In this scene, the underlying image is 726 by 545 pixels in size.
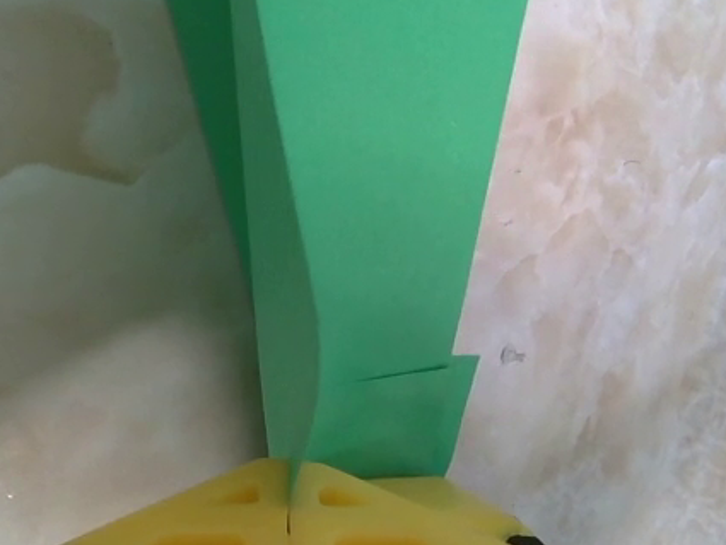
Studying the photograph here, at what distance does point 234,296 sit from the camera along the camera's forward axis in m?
0.128

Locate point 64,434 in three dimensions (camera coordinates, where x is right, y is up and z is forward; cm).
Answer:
(-5.0, -2.7, 10.9)

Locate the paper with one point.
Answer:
(366, 91)

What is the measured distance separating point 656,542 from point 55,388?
1.135ft

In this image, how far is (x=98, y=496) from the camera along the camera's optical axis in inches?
4.59

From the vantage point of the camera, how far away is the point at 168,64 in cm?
10.6

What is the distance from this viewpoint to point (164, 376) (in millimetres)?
121

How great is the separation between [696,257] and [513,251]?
0.486 feet

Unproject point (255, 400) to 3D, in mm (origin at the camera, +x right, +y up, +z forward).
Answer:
(-22, -26, 139)

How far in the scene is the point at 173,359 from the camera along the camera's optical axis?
4.78 inches

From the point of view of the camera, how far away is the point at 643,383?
11.59 inches

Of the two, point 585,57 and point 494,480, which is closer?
point 585,57

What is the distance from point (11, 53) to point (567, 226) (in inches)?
6.76

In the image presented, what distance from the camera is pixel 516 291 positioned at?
20.3 centimetres

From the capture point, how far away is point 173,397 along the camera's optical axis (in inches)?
4.85

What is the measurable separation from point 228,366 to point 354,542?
65mm

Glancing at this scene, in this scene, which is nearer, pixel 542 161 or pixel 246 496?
pixel 246 496

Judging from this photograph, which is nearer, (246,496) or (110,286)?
(246,496)
